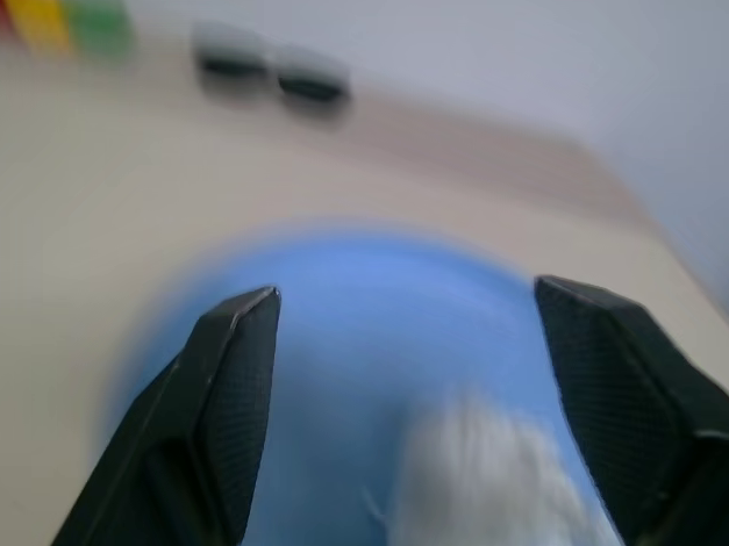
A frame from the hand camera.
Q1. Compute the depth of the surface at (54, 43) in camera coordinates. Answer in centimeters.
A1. 35.3 centimeters

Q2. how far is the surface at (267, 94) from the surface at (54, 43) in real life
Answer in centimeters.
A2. 16.7 centimeters

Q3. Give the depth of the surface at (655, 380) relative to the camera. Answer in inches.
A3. 2.5 inches

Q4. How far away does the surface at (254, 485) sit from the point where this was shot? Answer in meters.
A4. 0.077 meters

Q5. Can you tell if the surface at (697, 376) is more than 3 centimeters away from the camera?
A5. yes

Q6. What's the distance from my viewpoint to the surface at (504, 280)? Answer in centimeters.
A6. 24.6 centimeters

